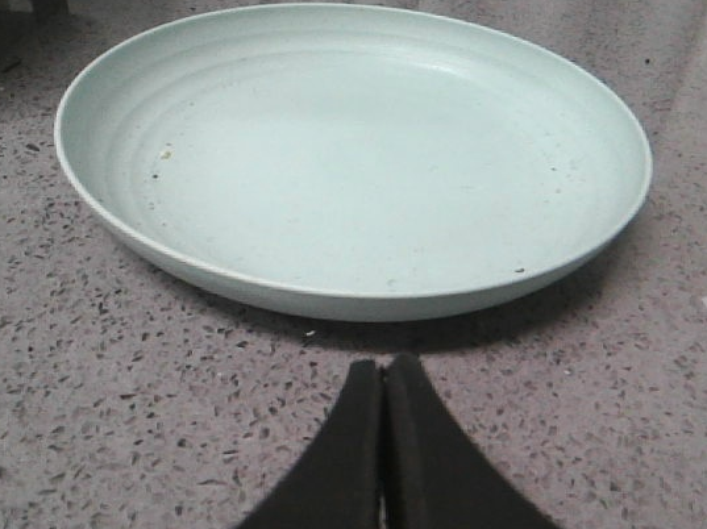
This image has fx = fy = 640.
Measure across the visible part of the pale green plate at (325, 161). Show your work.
Physical span ~ 18.0 cm
Edges: (57, 145), (650, 180)
Span in the image = sqrt((650 - 57)**2 + (180 - 145)**2) = 594 px
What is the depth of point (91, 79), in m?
0.230
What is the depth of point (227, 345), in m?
0.174
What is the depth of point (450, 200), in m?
0.232
